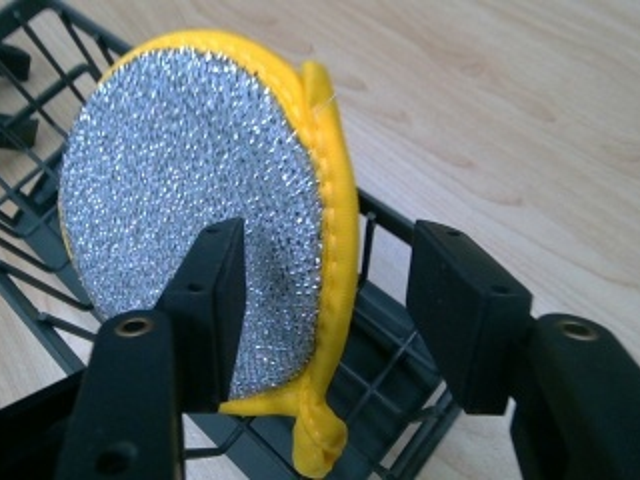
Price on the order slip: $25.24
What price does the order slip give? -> $25.24
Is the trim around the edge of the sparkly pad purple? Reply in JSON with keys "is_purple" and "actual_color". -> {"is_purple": false, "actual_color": "yellow"}
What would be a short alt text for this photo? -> Gripper around a scrubbing pad in a basket
Checking: how far is the point at (3,329) from my camera right now? (in cm) Round it. Reply in plain English. -> Roughly 22 centimeters.
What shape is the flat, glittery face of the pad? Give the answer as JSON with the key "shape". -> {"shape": "oval"}
